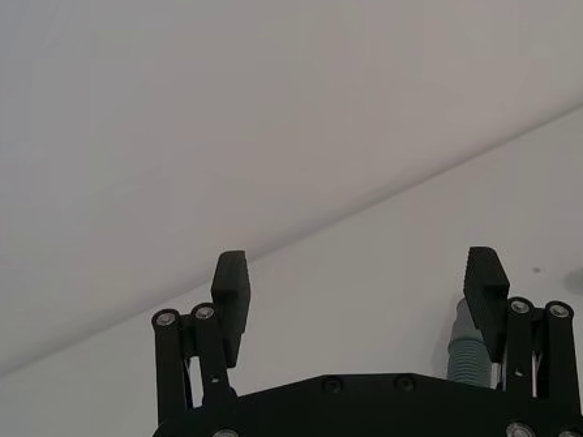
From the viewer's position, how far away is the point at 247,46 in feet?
1.175

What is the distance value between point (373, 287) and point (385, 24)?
8.55 inches

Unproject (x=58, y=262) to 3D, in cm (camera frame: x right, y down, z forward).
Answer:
(-15.3, 2.9, 35.2)

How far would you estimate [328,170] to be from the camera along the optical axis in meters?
0.435

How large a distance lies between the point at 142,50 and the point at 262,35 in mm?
83

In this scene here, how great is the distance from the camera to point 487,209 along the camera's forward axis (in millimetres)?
393

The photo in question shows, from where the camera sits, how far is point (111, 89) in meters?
0.327

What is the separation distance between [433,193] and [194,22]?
228 mm

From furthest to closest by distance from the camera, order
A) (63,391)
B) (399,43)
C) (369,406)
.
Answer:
(399,43) > (63,391) > (369,406)

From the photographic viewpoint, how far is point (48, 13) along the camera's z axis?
29.6 centimetres

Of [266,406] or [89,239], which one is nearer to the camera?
[266,406]

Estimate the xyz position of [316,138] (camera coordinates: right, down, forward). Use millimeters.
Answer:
(21, -65, 417)

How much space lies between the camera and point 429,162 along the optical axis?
0.481 metres

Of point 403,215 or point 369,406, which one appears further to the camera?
point 403,215

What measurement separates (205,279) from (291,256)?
75 mm

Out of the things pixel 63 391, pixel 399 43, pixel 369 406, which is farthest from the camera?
pixel 399 43

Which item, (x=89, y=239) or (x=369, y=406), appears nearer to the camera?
(x=369, y=406)

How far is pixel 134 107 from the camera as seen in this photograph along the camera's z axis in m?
0.338

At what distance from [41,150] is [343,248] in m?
0.207

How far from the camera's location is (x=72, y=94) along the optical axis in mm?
317

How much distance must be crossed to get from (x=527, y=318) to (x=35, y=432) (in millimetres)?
268

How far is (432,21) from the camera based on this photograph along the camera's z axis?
1.408 ft

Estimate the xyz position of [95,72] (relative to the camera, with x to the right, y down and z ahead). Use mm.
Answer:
(-118, -88, 319)
